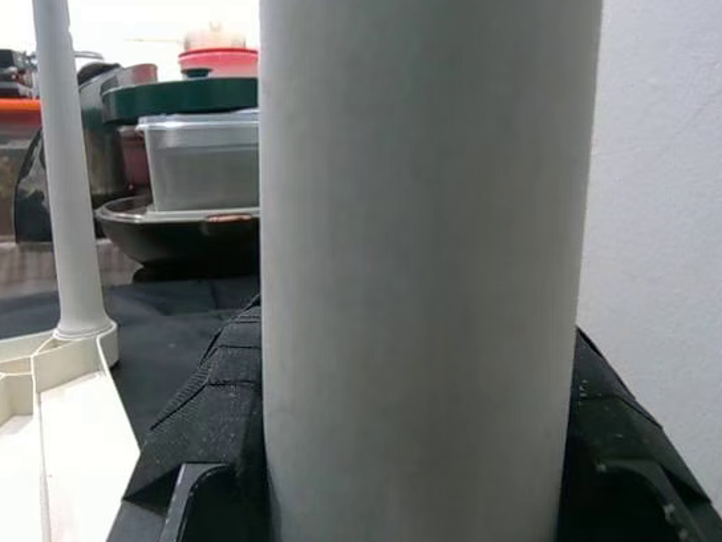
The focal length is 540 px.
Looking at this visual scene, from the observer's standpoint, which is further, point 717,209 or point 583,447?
point 717,209

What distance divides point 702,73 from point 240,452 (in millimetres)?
356

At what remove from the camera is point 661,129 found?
0.337 meters

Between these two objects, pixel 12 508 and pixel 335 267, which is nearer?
pixel 335 267

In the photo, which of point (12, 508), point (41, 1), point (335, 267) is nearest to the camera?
point (335, 267)

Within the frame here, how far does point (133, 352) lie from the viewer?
1.747 ft

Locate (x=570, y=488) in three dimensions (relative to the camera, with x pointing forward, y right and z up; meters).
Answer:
(0.064, 0.025, -0.025)

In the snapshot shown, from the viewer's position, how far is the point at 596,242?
0.392 m

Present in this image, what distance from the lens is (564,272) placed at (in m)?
0.062

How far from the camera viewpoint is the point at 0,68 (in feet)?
3.211

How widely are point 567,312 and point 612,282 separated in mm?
356

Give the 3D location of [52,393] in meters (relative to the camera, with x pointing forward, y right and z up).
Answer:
(0.433, -0.256, -0.102)

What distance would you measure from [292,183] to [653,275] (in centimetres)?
35.6

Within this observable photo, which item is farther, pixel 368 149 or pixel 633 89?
pixel 633 89

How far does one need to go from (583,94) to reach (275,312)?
43mm

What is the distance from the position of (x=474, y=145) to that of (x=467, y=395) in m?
0.026

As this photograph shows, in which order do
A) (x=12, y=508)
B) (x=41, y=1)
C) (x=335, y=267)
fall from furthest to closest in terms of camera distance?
(x=41, y=1), (x=12, y=508), (x=335, y=267)

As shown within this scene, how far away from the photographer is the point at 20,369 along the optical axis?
43.3 centimetres

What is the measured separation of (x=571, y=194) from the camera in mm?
62

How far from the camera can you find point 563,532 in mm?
65

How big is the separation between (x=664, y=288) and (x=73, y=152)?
1.553ft

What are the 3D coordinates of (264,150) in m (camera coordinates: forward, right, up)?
(0.062, -0.011, 0.014)

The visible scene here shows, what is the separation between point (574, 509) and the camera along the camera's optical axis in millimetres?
64
